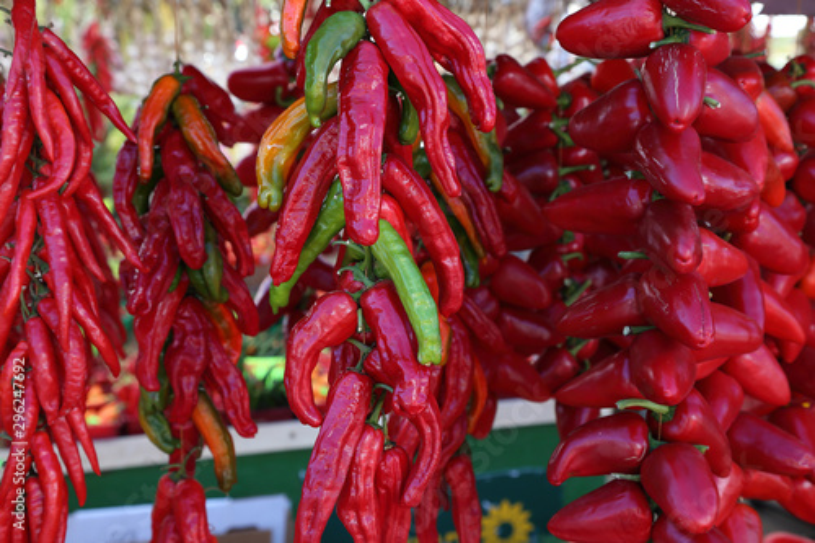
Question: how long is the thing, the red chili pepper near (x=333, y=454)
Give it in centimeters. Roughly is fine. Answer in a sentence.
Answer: The overall length of the red chili pepper near (x=333, y=454) works out to 13 centimeters.

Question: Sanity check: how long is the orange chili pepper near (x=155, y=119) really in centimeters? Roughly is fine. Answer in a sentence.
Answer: The overall length of the orange chili pepper near (x=155, y=119) works out to 10 centimeters.

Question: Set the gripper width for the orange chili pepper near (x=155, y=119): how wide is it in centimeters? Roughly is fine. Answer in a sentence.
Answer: The estimated width of the orange chili pepper near (x=155, y=119) is 2 centimeters.

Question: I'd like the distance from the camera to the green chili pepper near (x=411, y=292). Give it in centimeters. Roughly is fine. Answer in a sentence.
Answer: Seen from the camera, the green chili pepper near (x=411, y=292) lies at a depth of 78 centimeters.

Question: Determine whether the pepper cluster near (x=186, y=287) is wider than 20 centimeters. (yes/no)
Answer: no

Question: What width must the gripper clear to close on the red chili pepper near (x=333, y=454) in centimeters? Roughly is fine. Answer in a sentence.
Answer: The red chili pepper near (x=333, y=454) is approximately 3 centimeters in width.

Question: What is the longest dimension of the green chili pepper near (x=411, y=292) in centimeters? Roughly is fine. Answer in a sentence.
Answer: The actual length of the green chili pepper near (x=411, y=292) is close to 11 centimeters.

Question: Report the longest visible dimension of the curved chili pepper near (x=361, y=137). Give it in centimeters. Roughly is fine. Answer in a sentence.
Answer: In real life, the curved chili pepper near (x=361, y=137) is about 16 centimeters long.

